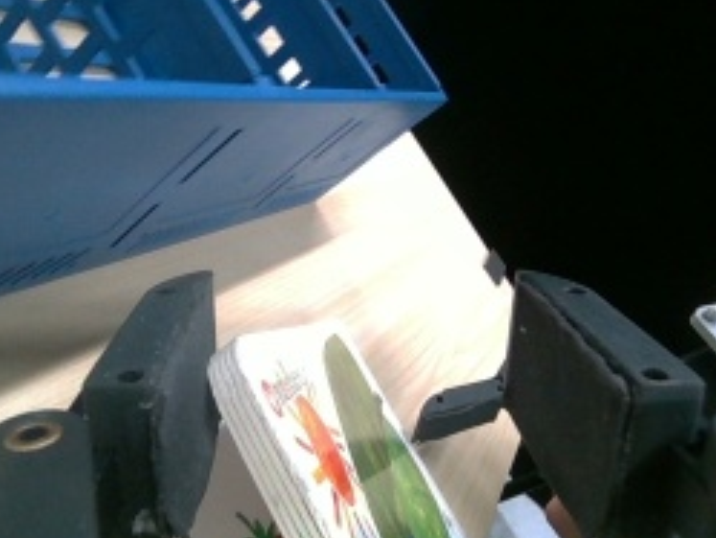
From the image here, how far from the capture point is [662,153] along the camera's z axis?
49.69 inches

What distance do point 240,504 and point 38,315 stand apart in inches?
3.28

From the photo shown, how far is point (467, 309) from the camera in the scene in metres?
0.446

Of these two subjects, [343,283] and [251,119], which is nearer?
[251,119]

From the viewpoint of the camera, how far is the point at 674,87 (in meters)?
1.237

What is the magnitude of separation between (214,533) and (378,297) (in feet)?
0.621

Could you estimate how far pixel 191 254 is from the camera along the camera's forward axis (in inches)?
9.46

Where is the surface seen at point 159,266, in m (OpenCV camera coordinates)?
(-0.073, -0.001, 0.223)

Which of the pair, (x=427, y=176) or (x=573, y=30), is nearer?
(x=427, y=176)

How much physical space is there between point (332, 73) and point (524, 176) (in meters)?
1.231

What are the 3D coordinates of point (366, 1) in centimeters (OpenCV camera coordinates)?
(0.3, -12.6, 29.6)

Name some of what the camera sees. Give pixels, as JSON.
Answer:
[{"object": "book", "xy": [372, 499]}]

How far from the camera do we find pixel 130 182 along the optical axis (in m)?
0.147

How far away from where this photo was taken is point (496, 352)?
44.8 centimetres

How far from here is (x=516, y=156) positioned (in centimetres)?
140.0

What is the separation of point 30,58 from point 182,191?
0.312ft

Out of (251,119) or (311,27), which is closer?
(251,119)

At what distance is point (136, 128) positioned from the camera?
0.121 m
